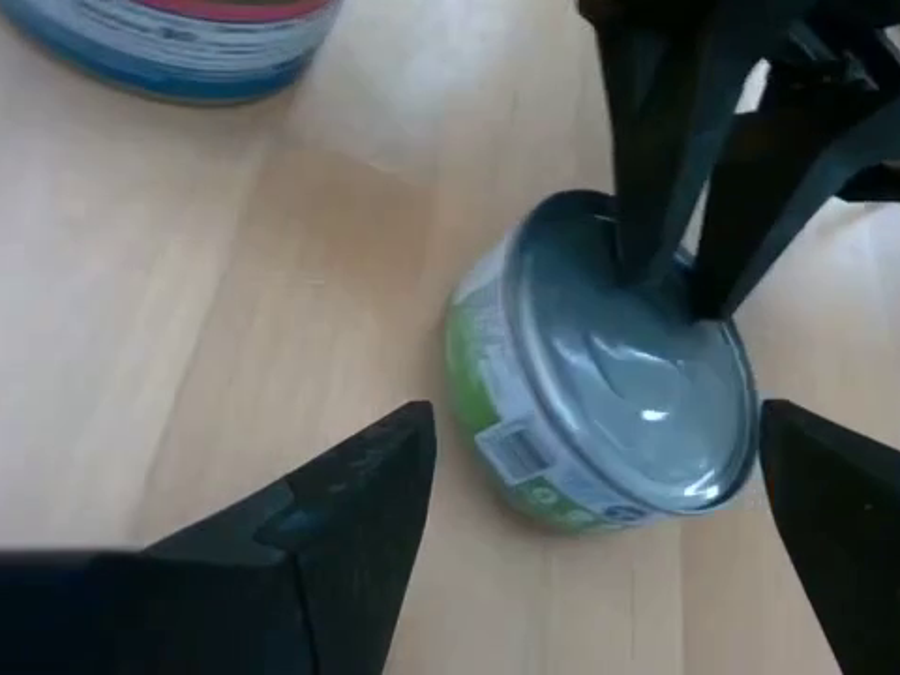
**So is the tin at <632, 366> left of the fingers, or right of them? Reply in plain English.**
The tin at <632, 366> is positioned to the gripper's right.

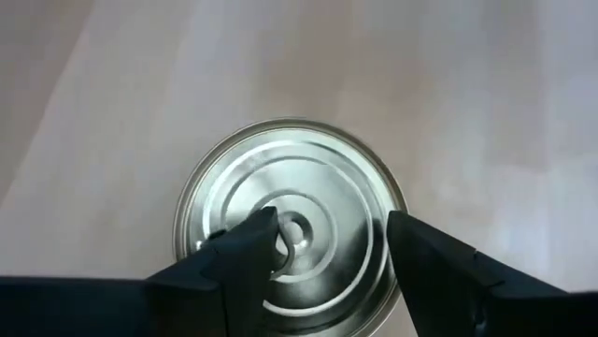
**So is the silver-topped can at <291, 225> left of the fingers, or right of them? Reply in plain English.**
The silver-topped can at <291, 225> is positioned to the gripper's left.

